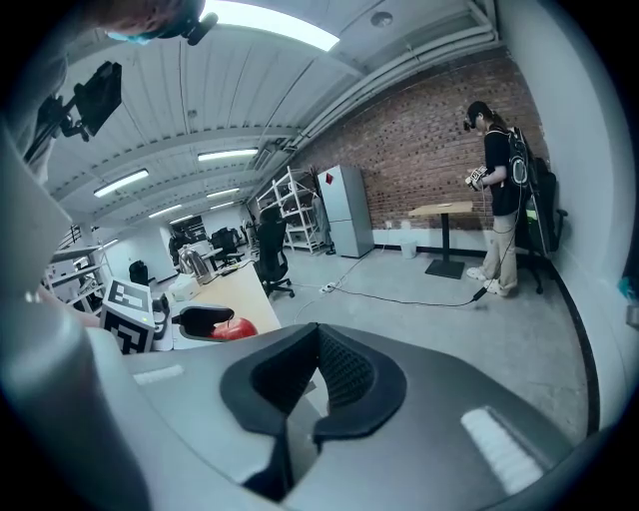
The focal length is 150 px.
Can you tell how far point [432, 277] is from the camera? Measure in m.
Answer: 1.41
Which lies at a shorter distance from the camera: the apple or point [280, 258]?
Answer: apple
